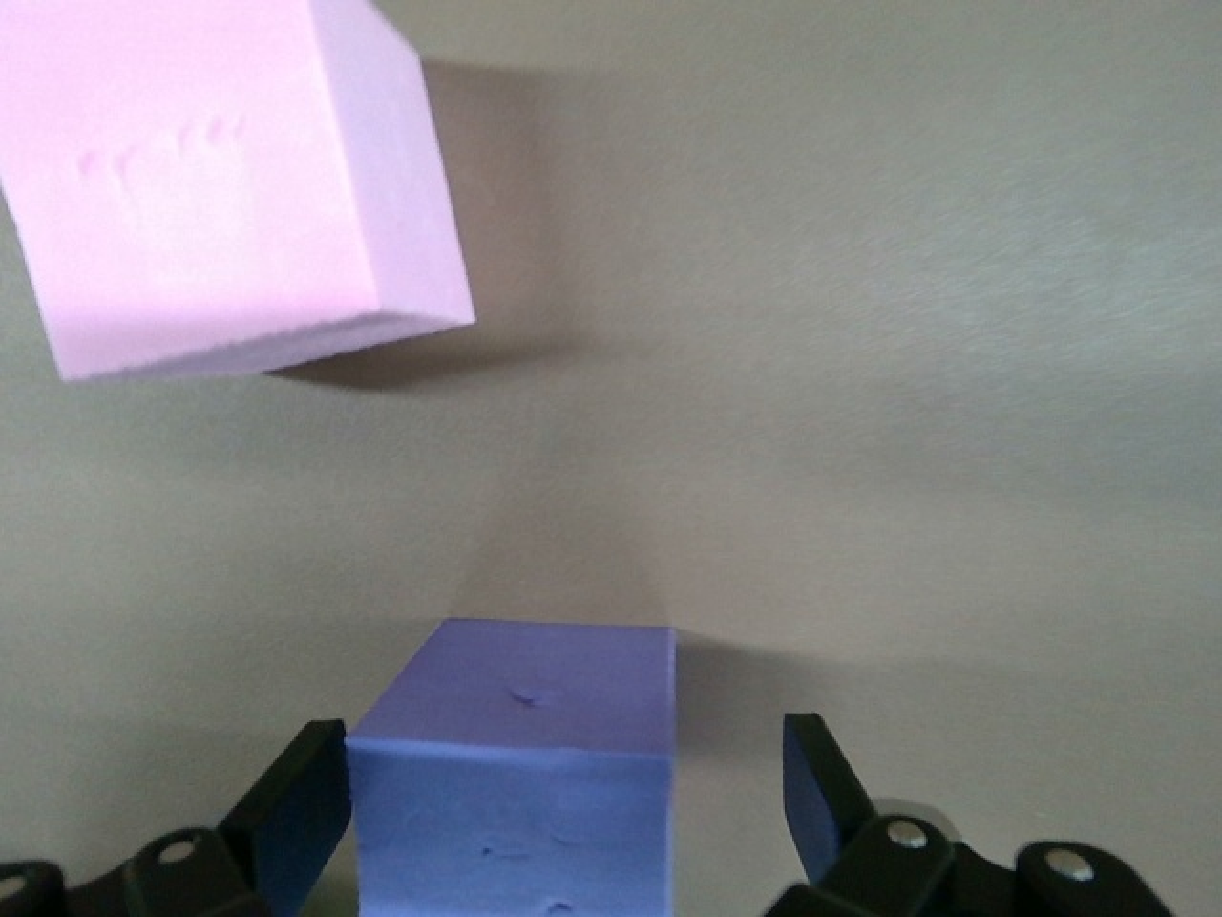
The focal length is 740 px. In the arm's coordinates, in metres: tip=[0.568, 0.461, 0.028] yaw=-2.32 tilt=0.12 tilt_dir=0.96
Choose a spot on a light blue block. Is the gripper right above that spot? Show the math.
Light blue block: at (510, 765)
Where the gripper would land: (567, 730)
Error right in the picture ≈ -0.003 m
Error up in the picture ≈ 0.012 m, ignoring height (the point only appears below the landing spot because of the viewpoint)
Picture right, in the arm's axes = (cos(yaw), sin(yaw)) = (cos(-2.32), sin(-2.32)) = (-0.681, -0.732)
Picture up, in the arm's axes = (-sin(yaw), cos(yaw)) = (0.732, -0.681)
Move = error right × picture right + error up × picture up = -0.003 × (-0.681, -0.732) + 0.012 × (0.732, -0.681) = (0.011, -0.006) m
New position = tip + move = (0.568, 0.461) + (0.011, -0.006) = (0.579, 0.455) m
Distance to move = √(0.011² + (-0.006)²) = 0.013 m
Lined up (within 0.02 m)? 0.013 < 0.02, so yes
